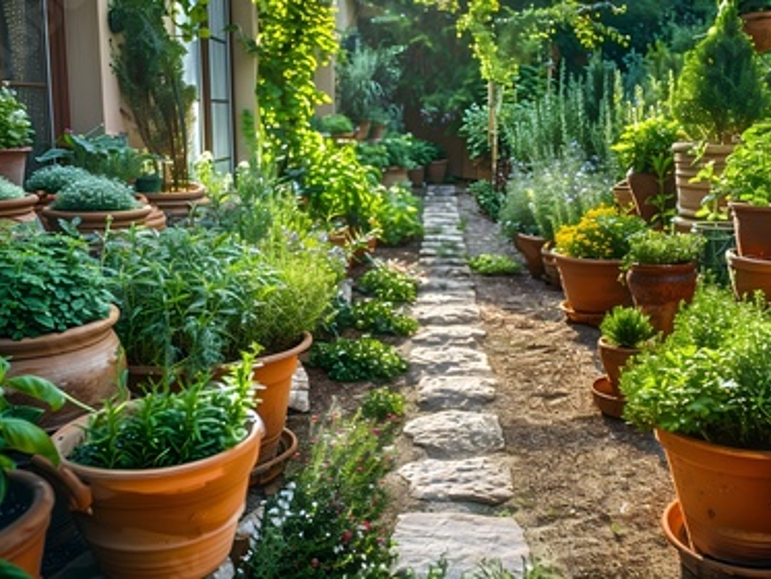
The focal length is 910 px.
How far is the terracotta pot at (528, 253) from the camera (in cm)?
718.8
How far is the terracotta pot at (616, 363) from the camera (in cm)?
403.1
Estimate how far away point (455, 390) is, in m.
4.434
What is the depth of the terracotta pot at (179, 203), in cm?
446.9
